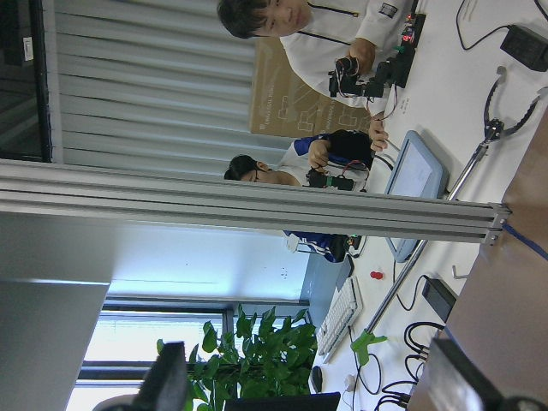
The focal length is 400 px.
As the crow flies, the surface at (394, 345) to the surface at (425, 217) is 614 millimetres.
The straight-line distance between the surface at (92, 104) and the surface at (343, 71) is 2671 millimetres.
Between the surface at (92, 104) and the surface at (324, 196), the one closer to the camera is the surface at (324, 196).
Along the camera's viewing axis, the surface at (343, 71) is 1175 millimetres out.
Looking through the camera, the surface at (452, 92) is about 926 millimetres away.
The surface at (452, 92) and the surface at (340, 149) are 592 millimetres apart.
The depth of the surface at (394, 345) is 1085 millimetres.
